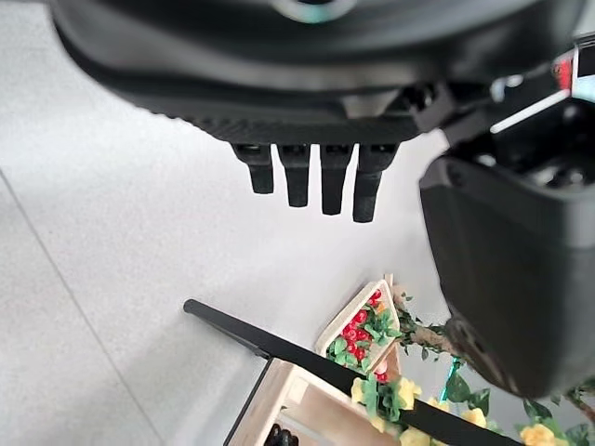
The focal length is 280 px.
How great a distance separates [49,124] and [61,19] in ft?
1.894

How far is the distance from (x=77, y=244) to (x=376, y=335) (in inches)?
37.24

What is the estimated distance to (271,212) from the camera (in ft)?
2.700

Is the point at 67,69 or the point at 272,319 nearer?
the point at 67,69

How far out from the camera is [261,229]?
0.799 meters

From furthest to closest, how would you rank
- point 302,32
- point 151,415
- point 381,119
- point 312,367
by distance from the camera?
point 151,415 → point 312,367 → point 381,119 → point 302,32

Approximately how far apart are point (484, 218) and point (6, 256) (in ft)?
2.060

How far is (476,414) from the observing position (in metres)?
0.318

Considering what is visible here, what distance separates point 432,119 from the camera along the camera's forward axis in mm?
62

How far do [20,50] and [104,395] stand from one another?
0.604m

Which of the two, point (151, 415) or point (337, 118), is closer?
point (337, 118)

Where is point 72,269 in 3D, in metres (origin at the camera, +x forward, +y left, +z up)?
(0.491, 0.417, -0.065)

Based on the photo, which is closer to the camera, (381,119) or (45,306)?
(381,119)

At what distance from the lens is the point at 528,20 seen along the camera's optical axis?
1.69 inches

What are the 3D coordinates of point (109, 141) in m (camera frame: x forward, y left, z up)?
(0.516, 0.371, 0.167)

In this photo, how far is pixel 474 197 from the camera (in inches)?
2.61

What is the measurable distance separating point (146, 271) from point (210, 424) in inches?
17.13

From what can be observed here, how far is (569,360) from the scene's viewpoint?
0.226 feet

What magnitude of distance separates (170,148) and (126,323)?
36.9 cm

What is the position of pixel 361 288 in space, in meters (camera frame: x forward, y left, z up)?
(1.223, -0.215, -0.241)

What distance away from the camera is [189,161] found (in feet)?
2.069

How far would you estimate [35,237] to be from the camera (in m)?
0.452

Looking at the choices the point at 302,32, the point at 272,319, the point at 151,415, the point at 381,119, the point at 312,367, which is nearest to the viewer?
the point at 302,32
